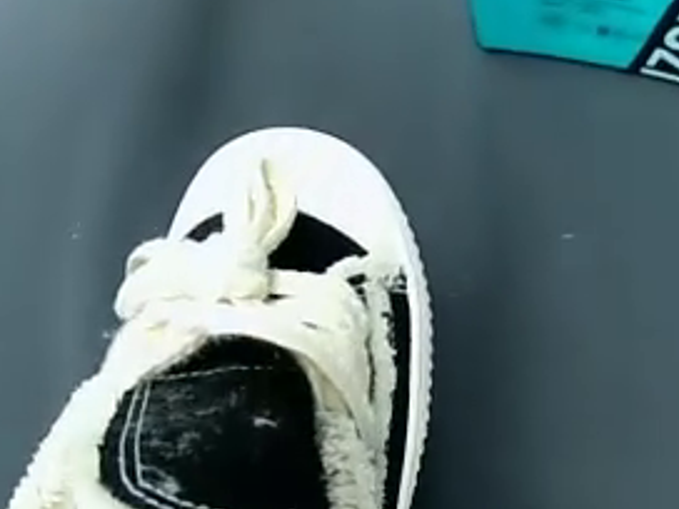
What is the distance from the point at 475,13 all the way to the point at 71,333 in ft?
0.802

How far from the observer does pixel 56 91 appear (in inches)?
10.32

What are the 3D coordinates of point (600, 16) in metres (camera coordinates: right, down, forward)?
(0.128, -0.127, 0.224)

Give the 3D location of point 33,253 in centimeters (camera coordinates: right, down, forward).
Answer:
(-14.6, -0.6, 22.2)

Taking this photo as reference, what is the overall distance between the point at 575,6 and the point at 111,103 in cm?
24.0

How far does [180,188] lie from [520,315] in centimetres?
15.8

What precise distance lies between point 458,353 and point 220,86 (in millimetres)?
173

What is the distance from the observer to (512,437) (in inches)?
7.31

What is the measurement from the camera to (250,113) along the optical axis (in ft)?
0.807

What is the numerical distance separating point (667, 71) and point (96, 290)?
12.69 inches

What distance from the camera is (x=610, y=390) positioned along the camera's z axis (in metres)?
0.192

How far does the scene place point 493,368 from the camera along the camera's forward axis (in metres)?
0.197

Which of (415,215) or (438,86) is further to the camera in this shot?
(438,86)

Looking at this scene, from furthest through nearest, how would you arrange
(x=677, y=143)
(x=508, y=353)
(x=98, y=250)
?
(x=677, y=143)
(x=98, y=250)
(x=508, y=353)

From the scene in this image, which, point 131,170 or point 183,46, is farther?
point 183,46

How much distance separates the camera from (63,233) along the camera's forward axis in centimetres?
22.5

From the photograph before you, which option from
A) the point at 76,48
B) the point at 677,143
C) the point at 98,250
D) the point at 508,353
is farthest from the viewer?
the point at 76,48

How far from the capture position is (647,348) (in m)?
0.199

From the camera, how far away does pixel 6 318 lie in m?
0.210

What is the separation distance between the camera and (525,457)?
18.3 centimetres

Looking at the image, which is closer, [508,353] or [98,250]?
[508,353]

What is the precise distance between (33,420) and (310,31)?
0.235 metres

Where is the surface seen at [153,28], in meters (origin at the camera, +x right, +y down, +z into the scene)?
(-0.108, -0.137, 0.276)
